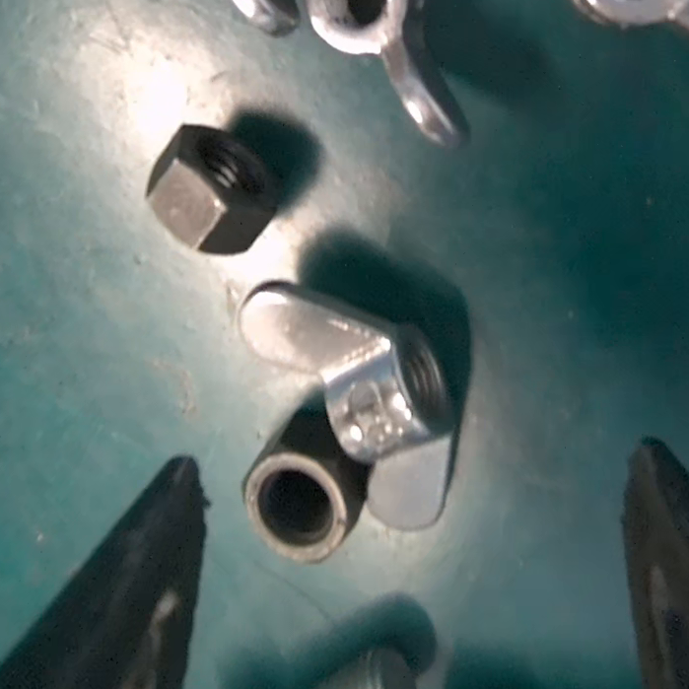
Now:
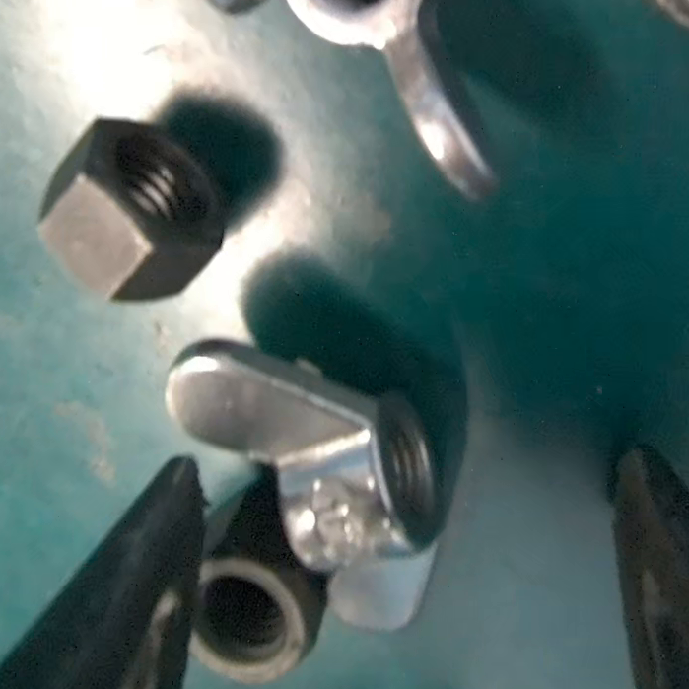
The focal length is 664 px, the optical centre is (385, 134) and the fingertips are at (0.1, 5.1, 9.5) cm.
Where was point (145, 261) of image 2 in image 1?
[222, 219]
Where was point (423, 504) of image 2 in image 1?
[439, 407]
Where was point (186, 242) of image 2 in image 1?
[251, 206]
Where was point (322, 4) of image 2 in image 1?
[337, 27]
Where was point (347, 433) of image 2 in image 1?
[376, 346]
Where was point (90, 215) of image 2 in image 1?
[182, 187]
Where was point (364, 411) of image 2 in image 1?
[387, 333]
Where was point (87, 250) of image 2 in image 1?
[180, 214]
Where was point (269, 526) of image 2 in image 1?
[318, 426]
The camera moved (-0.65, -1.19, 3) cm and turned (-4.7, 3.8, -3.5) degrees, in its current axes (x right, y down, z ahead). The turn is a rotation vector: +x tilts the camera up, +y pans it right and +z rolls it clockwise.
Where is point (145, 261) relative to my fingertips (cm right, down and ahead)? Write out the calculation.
Match in image 1: (222, 219)
Lens distortion: small
With the camera's turn undone = (222, 219) rotated by (4.7, -3.8, 3.5) degrees = (172, 154)
Disparity in y = 154 − 261 = -107 px
Pixels from centre = 154 − 134 = 20 px
Depth = (focal length × move down − pixels from centre × move ahead) ÷ disparity = (664 × (-1.19) − 20 × 3) ÷ (-107) = (-790.16 − 60) ÷ (-107) = -850.16 ÷ (-107) = 7.9 cm
Right of the camera = (x − centre x) × depth ÷ focal length = (145 − 385) × 7.9 ÷ 664 = -2.9 cm
Down from the camera = (y − centre y) × depth ÷ focal length = (261 − 134) × 7.9 ÷ 664 = 1.5 cm
Offset = (right, down, depth) − fingertips = (-2.9, 1.5, 7.9) − (0.1, 5.1, 9.5) = (-3.0, -3.6, -1.6) cm
Is that point where the fingertips would close? no
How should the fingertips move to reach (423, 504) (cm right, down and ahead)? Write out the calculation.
Match in image 1: (439, 407)
Lens distortion: small
With the camera's turn undone = (439, 407) rotated by (4.7, -3.8, 3.5) degrees = (379, 346)
Disparity in y = 346 − 504 = -158 px
Pixels from centre = 346 − 134 = 212 px
Depth = (focal length × move down − pixels from centre × move ahead) ÷ disparity = (664 × (-1.19) − 212 × 3) ÷ (-158) = (-790.16 − 636) ÷ (-158) = -1426.16 ÷ (-158) = 9.0 cm
Right of the camera ≈ 0.5 cm
Down from the camera ≈ 4.7 cm
Offset = (right, down, depth) − fingertips = (0.5, 4.7, 9.0) − (0.1, 5.1, 9.5) = (0.4, -0.4, -0.5) cm
Is that point where the fingertips would close? yes
